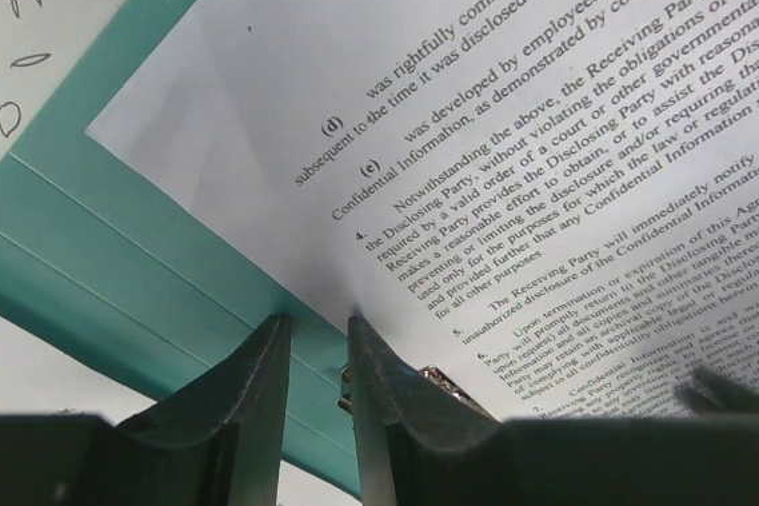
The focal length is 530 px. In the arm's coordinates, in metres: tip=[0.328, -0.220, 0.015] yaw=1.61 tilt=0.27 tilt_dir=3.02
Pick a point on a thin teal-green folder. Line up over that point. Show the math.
Thin teal-green folder: pixel (67, 244)
Where the gripper would land: (316, 327)
Error right in the picture ~ -0.062 m
Error up in the picture ~ 0.028 m
Picture right, in the arm's axes = (cos(yaw), sin(yaw)) = (cos(1.61), sin(1.61)) = (-0.039, 0.999)
Picture up, in the arm's axes = (-sin(yaw), cos(yaw)) = (-0.999, -0.039)
Move = error right * picture right + error up * picture up = -0.062 * (-0.039, 0.999) + 0.028 * (-0.999, -0.039) = (-0.026, -0.063) m
Target = tip + move = (0.328, -0.220) + (-0.026, -0.063) = (0.302, -0.283) m
Distance to move = sqrt((-0.026)**2 + (-0.063)**2) = 0.068 m
Lined up to begin with (within 0.02 m)? 0.068 >= 0.02, so no
